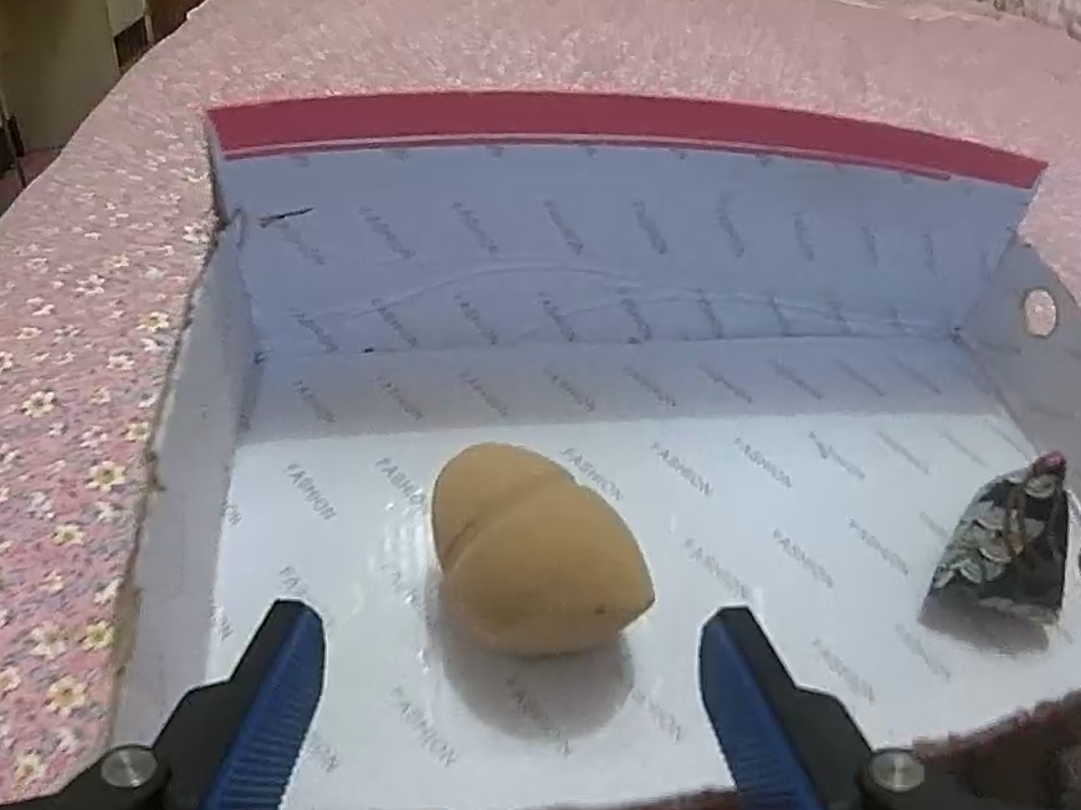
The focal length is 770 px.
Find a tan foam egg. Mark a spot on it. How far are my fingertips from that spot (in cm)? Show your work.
Where the fingertips would meet: at (502, 620), depth ≈ 13.1 cm
Tan foam egg: at (541, 568), depth ≈ 15.6 cm
Forward = object depth - fingertip depth = 15.6 - 13.1 = 2.5 cm
Right of the fingertips ≈ 0.8 cm
Down from the fingertips ≈ -0.5 cm
Distance = √(forward² + right² + down²) = √(2.5² + 0.8² + (-0.5)²) = 2.7 cm
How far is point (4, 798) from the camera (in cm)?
14.1
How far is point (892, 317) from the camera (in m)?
0.264
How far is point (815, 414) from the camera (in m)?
0.240
